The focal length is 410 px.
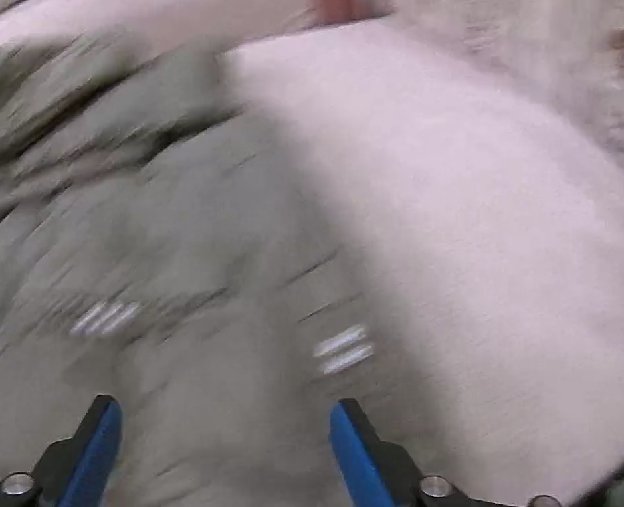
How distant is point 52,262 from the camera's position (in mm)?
217

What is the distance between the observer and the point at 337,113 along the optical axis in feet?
1.319

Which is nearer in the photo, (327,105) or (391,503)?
(391,503)

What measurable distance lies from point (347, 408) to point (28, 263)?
22.9 cm

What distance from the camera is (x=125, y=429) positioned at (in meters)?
0.155

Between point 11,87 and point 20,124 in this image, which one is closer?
point 20,124

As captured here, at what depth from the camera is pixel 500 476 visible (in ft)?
0.526

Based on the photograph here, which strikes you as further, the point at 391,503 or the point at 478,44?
the point at 478,44

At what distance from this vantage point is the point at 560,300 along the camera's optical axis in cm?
22.3

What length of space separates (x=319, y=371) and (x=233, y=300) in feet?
0.198

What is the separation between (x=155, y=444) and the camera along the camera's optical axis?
0.482ft

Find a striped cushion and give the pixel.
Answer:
(617, 4)

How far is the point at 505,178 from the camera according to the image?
1.015 feet

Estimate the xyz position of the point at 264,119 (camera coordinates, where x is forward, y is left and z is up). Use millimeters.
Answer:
(301, 33, 103)

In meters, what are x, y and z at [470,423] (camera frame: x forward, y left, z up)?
(0.181, -0.083, -0.080)

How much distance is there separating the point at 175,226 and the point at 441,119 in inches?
11.29

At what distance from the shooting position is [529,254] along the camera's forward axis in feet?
0.820

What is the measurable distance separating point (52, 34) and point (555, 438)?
79.6 cm
